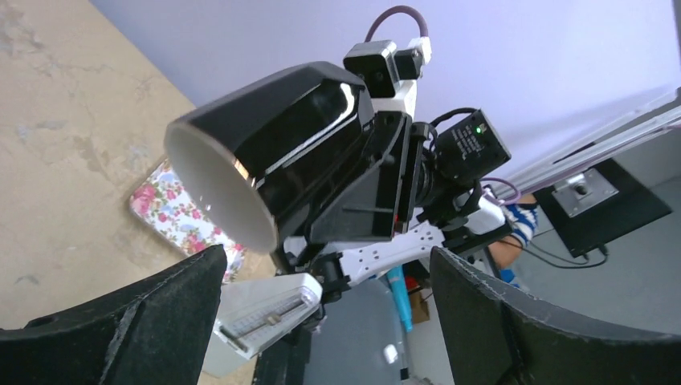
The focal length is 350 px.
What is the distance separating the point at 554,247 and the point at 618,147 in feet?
0.910

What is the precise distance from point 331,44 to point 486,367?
0.704 metres

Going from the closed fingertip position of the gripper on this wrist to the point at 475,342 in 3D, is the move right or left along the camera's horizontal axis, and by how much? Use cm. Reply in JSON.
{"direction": "right", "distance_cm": 4.4}

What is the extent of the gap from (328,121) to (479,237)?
453mm

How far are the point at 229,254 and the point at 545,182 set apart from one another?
0.754 meters

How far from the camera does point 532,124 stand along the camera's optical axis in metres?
0.822

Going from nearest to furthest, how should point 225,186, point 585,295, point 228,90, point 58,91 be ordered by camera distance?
point 225,186, point 58,91, point 228,90, point 585,295

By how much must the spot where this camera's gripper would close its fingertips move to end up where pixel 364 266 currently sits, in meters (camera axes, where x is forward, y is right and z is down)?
(0.491, 0.042, 0.108)

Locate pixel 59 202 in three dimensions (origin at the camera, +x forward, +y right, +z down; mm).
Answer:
(427, -358, 9)

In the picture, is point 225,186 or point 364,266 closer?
point 225,186

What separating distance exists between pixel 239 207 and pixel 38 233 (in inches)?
14.72

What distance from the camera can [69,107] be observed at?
1.626ft

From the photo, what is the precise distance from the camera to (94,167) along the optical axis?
487 millimetres

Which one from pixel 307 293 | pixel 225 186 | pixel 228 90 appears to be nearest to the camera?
pixel 225 186

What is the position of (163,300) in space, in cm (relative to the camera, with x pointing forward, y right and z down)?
(9.4, -5.0, 2.9)

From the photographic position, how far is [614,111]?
0.802 m

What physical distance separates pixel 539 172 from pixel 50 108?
3.190ft

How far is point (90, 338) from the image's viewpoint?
2.64 inches

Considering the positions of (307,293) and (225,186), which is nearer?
(225,186)

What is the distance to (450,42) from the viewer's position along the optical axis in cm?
71.0

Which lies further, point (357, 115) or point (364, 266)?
point (364, 266)

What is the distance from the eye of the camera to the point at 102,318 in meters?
0.073

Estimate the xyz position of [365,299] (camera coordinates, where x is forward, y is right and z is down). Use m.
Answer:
(0.992, 0.057, 0.299)

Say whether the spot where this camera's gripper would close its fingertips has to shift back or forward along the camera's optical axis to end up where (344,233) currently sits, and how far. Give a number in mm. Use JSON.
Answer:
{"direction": "forward", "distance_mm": 94}

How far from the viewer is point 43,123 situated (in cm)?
45.4

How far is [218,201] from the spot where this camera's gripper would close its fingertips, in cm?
7.3

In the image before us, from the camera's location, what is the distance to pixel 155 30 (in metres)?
0.681
